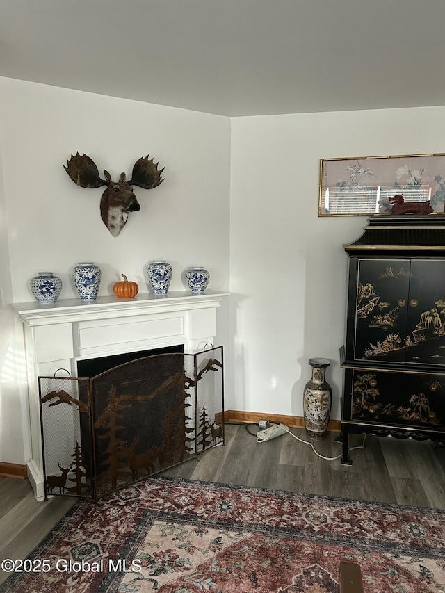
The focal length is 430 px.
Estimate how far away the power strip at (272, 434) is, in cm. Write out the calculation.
Edge pixels: (256, 440), (288, 427)
Real size ~ 26.0 cm
Size in the image = sqrt((288 - 256)**2 + (440 - 427)**2) = 35 px
Depth = focal length * real size / size in the image = 430 * 26.0 / 35 = 319.4 cm
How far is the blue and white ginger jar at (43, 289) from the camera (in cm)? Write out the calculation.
Edge pixels: (29, 287), (62, 287)
Real size ~ 18.9 cm
Size in the image = 62 - 29 = 33 px
Depth = focal length * real size / size in the image = 430 * 18.9 / 33 = 246.3 cm
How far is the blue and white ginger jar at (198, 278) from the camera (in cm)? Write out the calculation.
Edge pixels: (197, 266), (197, 293)
Real size ~ 19.4 cm
Size in the image = 293 - 266 = 27 px
Depth = focal length * real size / size in the image = 430 * 19.4 / 27 = 309.0 cm
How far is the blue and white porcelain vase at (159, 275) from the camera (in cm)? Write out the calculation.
Edge pixels: (160, 260), (160, 295)
Real size ~ 23.4 cm
Size in the image = 295 - 260 = 35 px
Depth = focal length * real size / size in the image = 430 * 23.4 / 35 = 287.5 cm
